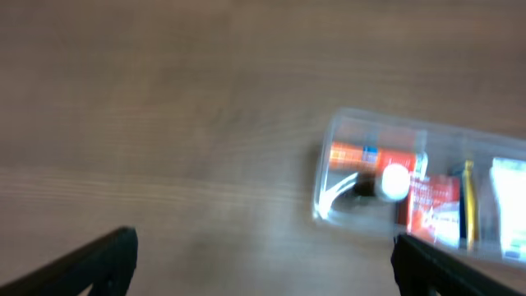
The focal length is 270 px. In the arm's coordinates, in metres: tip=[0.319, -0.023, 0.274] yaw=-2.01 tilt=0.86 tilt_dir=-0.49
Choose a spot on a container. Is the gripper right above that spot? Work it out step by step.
Container: pixel (323, 193)
Going straight down, the gripper lands at: (250, 256)
Error right in the image ≈ 0.103 m
Error up in the image ≈ 0.086 m
Image right, in the arm's axes = (cos(yaw), sin(yaw)) = (cos(-2.01), sin(-2.01)) = (-0.425, -0.905)
Image up, in the arm's axes = (-sin(yaw), cos(yaw)) = (0.905, -0.425)
Move = error right × image right + error up × image up = 0.103 × (-0.425, -0.905) + 0.086 × (0.905, -0.425) = (0.034, -0.130) m
Goal = tip + move = (0.319, -0.023) + (0.034, -0.130) = (0.353, -0.153) m
Length of the move = √(0.034² + (-0.130)²) = 0.134 m
Lined up (within 0.02 m)? 0.134 ≥ 0.02, so no
